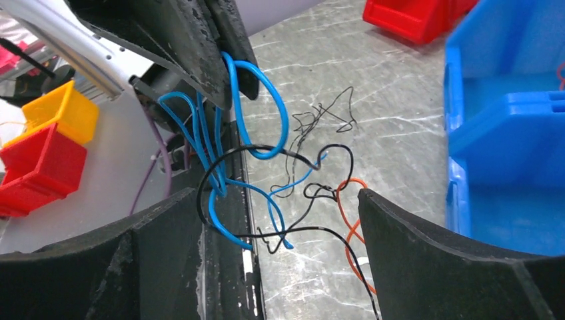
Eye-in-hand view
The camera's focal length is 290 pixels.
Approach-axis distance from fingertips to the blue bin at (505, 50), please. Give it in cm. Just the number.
22.2
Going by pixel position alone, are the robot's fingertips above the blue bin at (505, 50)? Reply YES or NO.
NO
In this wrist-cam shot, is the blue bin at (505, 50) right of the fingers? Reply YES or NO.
YES
